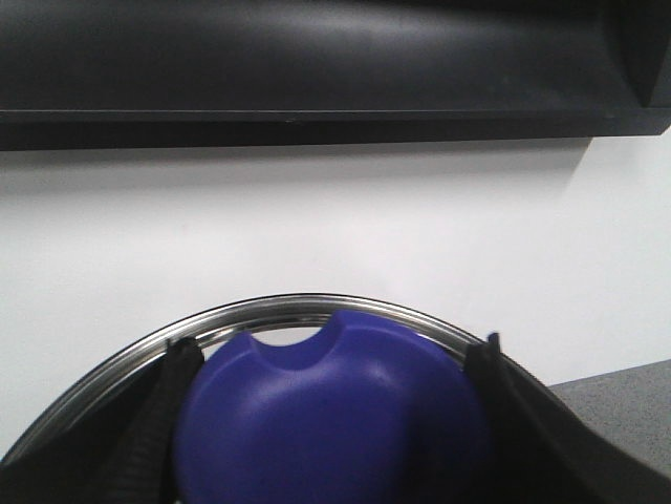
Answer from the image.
The camera sees the spot at column 538, row 192 at a depth of 487 millimetres.
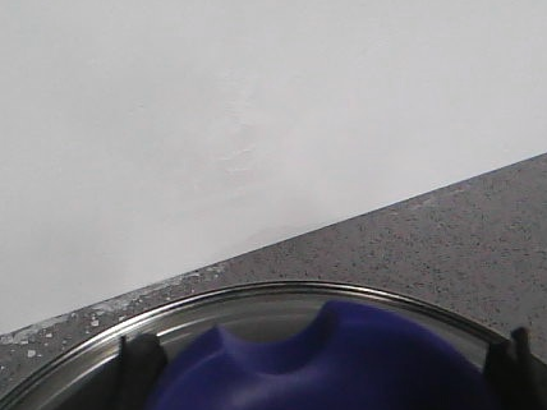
The camera sees the spot at column 386, row 36 at a depth of 412 millimetres.
